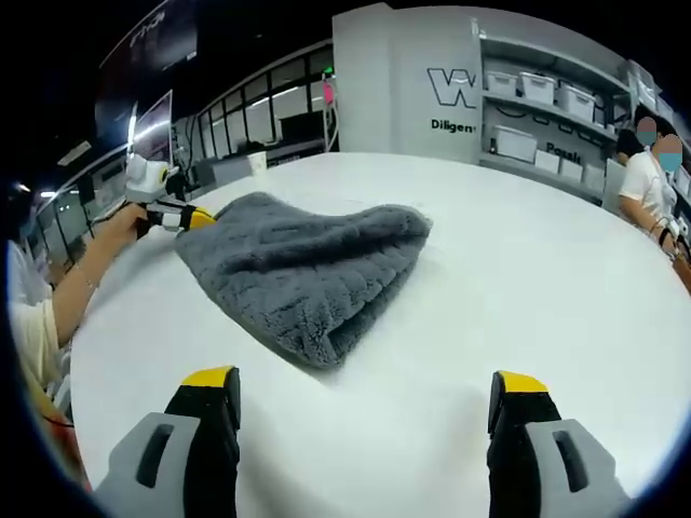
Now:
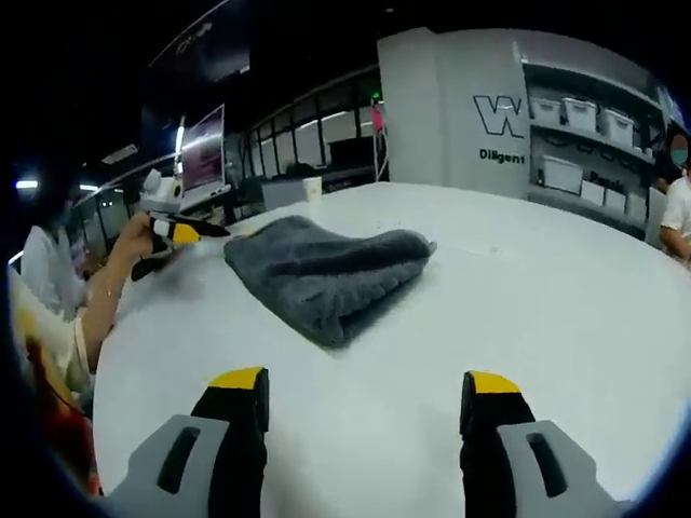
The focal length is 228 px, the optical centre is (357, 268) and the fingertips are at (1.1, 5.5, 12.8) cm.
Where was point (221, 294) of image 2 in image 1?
[177, 296]
